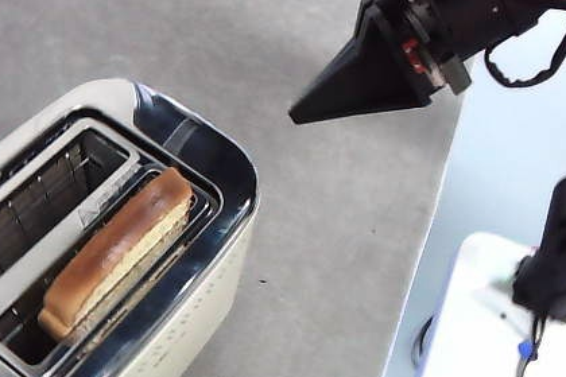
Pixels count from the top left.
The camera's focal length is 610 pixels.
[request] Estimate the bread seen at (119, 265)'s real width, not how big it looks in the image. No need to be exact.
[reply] About 4 cm.
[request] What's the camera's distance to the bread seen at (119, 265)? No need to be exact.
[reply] About 33 cm.
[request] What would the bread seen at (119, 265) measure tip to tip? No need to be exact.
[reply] About 11 cm.
